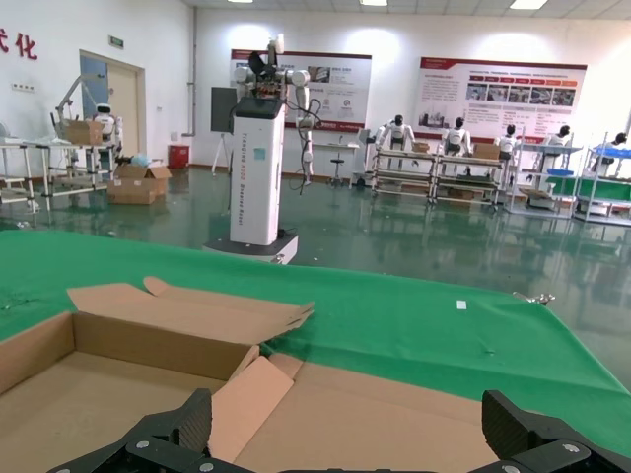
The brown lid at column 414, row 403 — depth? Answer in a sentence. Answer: The camera is separated from the brown lid at column 414, row 403 by 0.42 m.
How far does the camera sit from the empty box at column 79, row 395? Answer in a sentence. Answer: The photo places the empty box at column 79, row 395 at a depth of 0.40 m.
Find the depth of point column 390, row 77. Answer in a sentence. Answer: Looking through the camera, point column 390, row 77 is about 6.35 m away.
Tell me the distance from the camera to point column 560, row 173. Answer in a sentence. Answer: The camera's distance to point column 560, row 173 comes out to 5.41 m.
